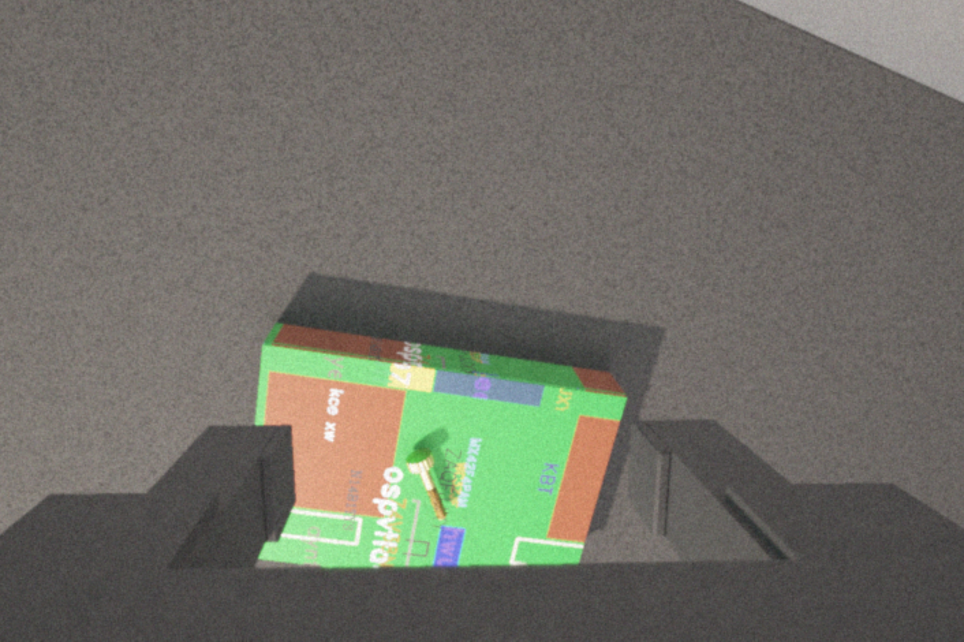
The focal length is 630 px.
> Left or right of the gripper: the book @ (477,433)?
Looks like right.
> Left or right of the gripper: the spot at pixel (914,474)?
Looks like right.
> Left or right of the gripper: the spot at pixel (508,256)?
Looks like right.
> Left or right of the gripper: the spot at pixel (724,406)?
Looks like right.
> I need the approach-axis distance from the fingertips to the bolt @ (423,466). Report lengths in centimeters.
Still 18.8 cm.
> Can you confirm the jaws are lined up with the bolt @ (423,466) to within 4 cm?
no
